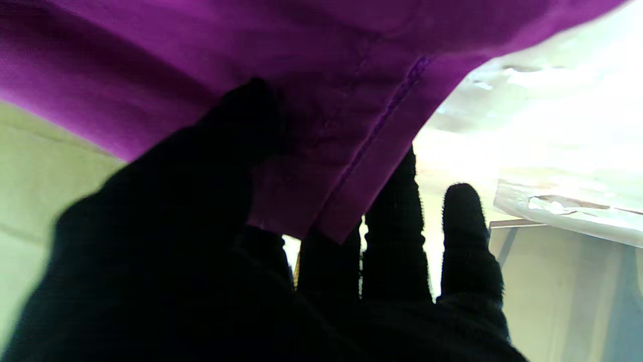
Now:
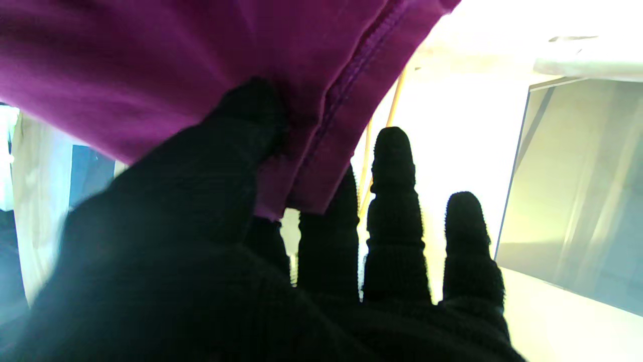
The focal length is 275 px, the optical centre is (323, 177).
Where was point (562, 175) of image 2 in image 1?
[527, 330]
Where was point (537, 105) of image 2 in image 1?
[497, 241]
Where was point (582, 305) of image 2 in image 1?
out of view
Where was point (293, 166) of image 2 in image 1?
moved
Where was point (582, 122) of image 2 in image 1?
[546, 270]
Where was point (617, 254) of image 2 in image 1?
out of view
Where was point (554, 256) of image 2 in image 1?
out of view
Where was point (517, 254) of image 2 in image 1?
out of view
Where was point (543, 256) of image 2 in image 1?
out of view
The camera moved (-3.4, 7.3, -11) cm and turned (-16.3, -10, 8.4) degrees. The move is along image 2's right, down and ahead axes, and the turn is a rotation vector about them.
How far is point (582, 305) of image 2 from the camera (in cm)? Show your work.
Same point in image 1: out of view, so can't triangulate
Depth by eye ≈ 54.3 cm
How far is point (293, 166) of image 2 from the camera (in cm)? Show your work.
Same point in image 1: it moved, so can't triangulate
Depth by eye ≈ 11.2 cm
